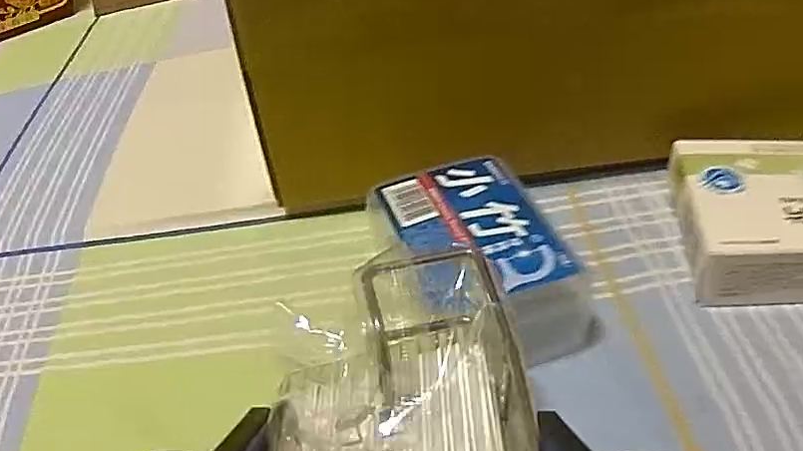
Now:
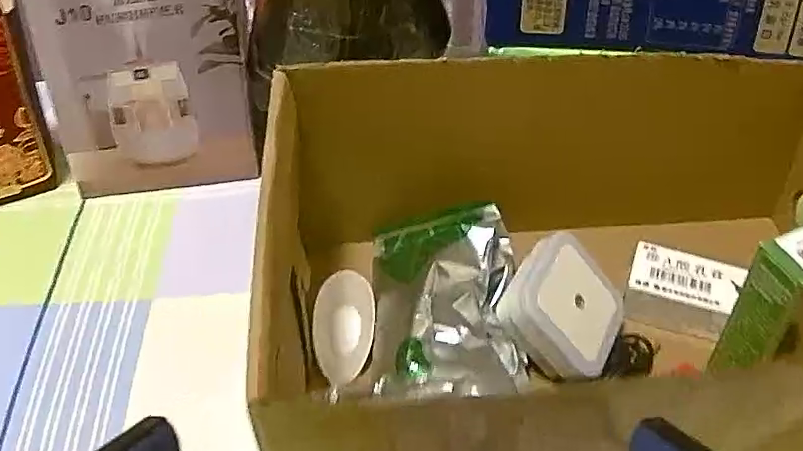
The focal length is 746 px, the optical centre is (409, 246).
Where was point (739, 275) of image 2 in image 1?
out of view
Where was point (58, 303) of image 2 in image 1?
[65, 80]
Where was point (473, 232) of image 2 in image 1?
out of view
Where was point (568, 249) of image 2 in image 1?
out of view
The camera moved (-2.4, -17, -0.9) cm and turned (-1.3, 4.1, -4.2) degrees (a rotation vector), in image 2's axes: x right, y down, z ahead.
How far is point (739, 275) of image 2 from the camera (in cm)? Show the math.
Same point in image 1: out of view, so can't triangulate
Depth by eye: about 40.8 cm
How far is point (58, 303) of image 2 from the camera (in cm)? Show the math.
Same point in image 1: (65, 80)
Lens distortion: too large to triangulate
Depth by eye: about 42.7 cm
